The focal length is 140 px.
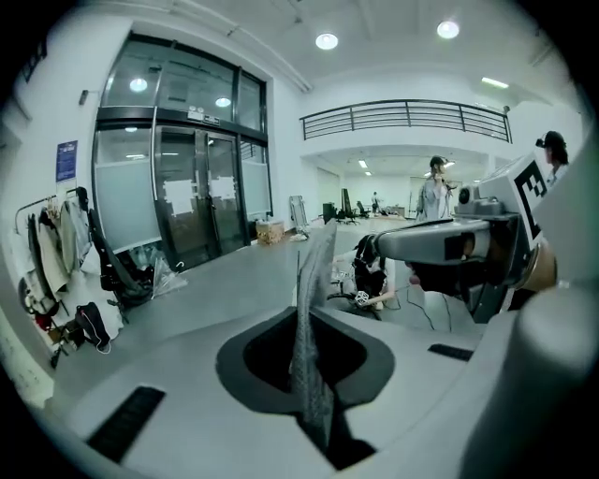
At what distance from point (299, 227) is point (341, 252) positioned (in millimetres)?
1685

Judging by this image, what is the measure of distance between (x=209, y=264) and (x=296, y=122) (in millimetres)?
4647

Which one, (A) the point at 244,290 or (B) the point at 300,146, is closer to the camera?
(A) the point at 244,290

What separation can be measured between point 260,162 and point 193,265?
292.4cm

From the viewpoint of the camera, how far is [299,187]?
14.174 ft

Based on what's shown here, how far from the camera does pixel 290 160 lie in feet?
12.34

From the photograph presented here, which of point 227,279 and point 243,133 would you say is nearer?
point 227,279

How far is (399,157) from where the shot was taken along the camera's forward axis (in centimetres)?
377.5

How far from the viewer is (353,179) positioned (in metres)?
7.47

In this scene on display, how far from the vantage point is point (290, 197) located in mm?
3978

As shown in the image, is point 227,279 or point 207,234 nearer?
point 227,279

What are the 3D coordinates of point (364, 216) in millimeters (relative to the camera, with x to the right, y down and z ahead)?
(3493, -1289, 7170)

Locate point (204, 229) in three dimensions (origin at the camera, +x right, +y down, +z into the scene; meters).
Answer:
(-1.809, -0.206, 2.399)

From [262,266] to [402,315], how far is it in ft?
6.73

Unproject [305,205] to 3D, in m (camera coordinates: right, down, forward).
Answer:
(0.204, -1.201, 4.738)

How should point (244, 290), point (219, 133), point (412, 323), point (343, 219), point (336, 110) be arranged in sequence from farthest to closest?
1. point (343, 219)
2. point (336, 110)
3. point (219, 133)
4. point (244, 290)
5. point (412, 323)

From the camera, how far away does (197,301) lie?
143.6 centimetres

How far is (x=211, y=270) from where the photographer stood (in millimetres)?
2167

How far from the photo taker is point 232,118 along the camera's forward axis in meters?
2.44

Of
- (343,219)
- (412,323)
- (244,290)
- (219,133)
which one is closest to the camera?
(412,323)

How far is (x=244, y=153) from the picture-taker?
2.93m

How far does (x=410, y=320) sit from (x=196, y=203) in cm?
345.2

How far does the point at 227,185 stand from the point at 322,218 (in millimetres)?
4063
